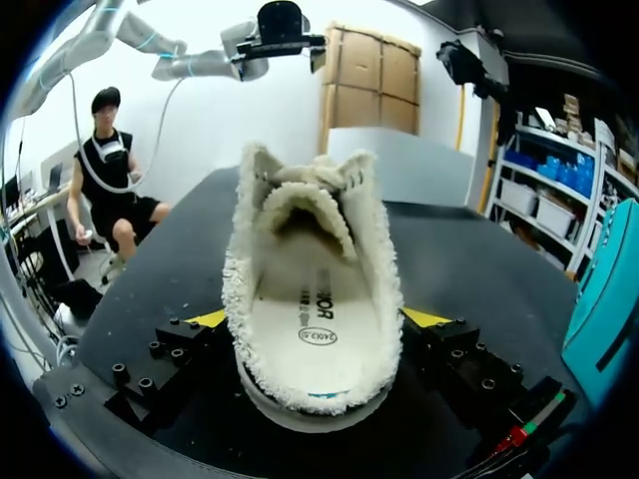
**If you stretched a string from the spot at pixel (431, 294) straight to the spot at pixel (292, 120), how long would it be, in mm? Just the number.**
1528

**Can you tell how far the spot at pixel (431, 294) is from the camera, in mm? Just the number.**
161

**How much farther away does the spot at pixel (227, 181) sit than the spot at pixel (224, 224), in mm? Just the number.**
226

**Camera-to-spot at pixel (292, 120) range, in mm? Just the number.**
1362

